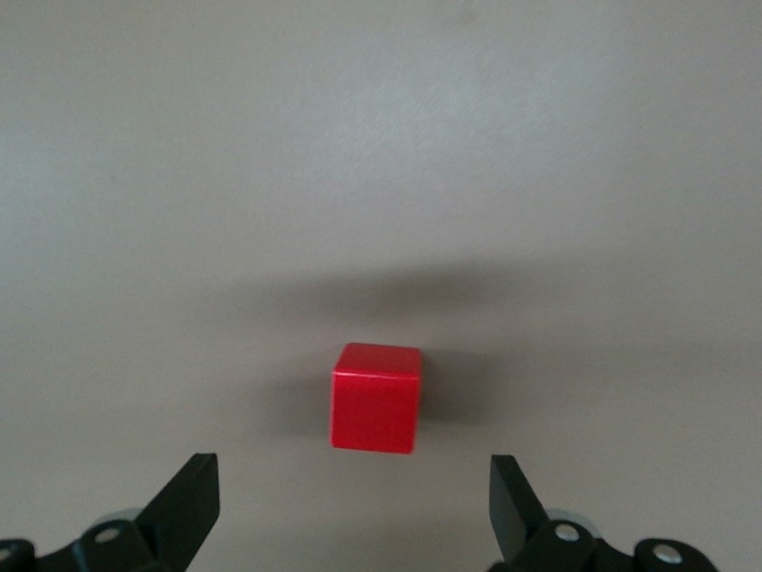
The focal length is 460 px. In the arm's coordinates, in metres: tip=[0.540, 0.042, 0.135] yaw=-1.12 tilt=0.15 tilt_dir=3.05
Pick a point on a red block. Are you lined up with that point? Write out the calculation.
Red block: at (376, 378)
Spot straight below the gripper: (379, 365)
Gap right in the picture ~ -0.001 m
Gap up in the picture ~ -0.004 m
Picture right, in the arm's axes = (cos(yaw), sin(yaw)) = (cos(-1.12), sin(-1.12)) = (0.436, -0.900)
Picture up, in the arm's axes = (-sin(yaw), cos(yaw)) = (0.900, 0.436)
Move = gap right * picture right + gap up * picture up = -0.001 * (0.436, -0.900) + (-0.004) * (0.900, 0.436) = (-0.004, -0.001) m
Goal = tip + move = (0.540, 0.042) + (-0.004, -0.001) = (0.536, 0.041) m
Length of the move = sqrt((-0.004)**2 + (-0.001)**2) = 0.004 m
Lined up (within 0.02 m)? 0.004 < 0.02, so yes
